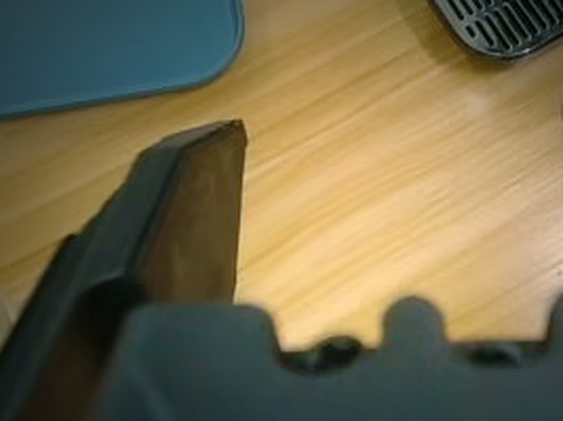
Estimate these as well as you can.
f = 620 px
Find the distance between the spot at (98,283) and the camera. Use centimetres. 8.0cm.
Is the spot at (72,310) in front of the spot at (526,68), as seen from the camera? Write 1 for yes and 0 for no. 1
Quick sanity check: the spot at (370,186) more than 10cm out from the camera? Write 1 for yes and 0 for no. 1
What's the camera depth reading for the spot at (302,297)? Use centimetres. 32.1cm.
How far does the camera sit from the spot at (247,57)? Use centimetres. 34.8cm.
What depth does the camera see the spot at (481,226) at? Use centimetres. 31.5cm.
